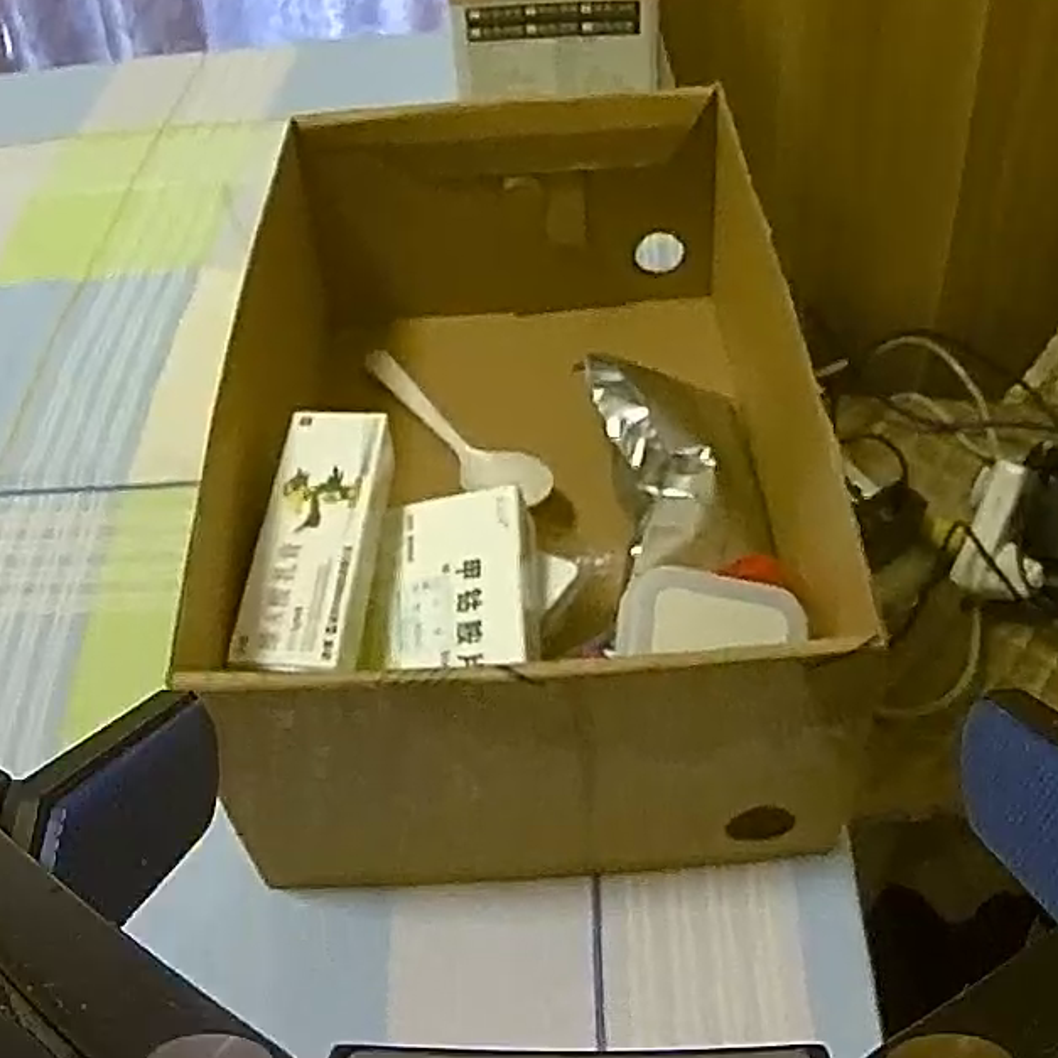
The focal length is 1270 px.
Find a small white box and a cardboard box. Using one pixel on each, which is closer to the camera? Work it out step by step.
Small white box: pixel (323, 530), depth ≈ 45.5 cm
Cardboard box: pixel (473, 242), depth ≈ 64.6 cm
Compare the depths: 45.5 < 64.6
Closer to the camera: small white box
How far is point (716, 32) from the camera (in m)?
0.951
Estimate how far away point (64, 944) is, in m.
0.067
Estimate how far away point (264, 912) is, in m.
0.431
